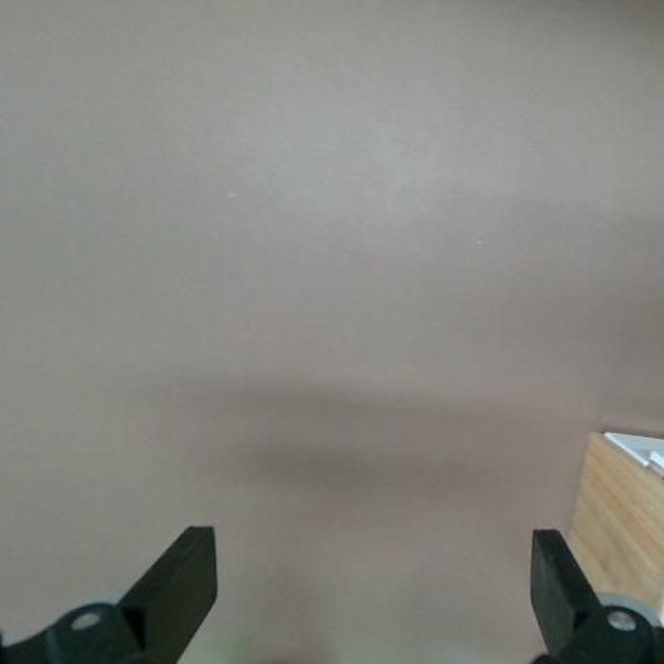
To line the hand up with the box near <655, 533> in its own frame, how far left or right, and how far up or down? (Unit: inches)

right 9.6 in, down 6.1 in

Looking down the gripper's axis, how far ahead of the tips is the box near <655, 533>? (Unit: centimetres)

33.3 cm

